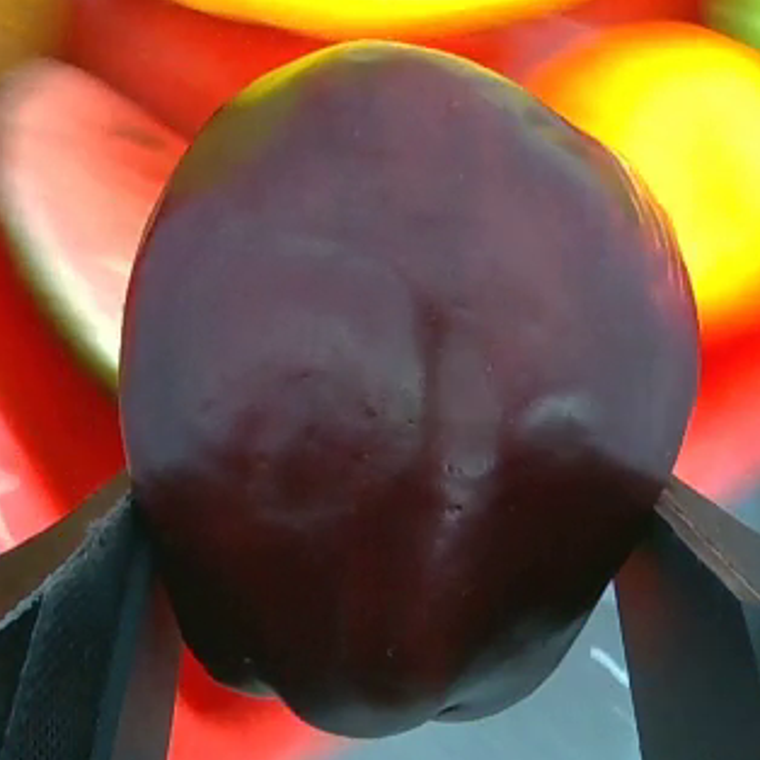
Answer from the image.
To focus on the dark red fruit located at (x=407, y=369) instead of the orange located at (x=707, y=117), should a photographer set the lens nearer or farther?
nearer
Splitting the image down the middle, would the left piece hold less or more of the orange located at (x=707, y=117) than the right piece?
less
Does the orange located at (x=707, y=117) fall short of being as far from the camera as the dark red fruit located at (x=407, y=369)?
no
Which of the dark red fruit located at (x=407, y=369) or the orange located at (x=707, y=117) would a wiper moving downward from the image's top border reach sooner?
the orange
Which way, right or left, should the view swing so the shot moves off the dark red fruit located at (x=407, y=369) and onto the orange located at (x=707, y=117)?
right
